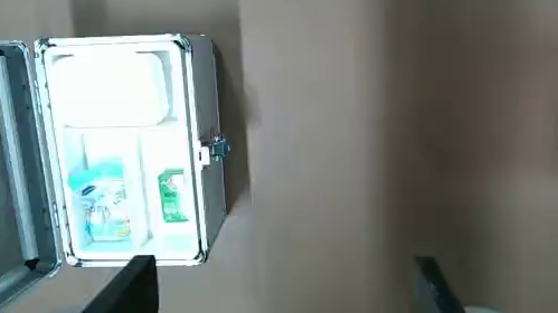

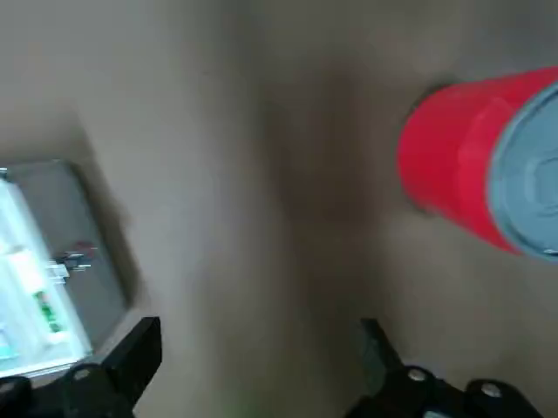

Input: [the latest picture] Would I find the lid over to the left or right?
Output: right
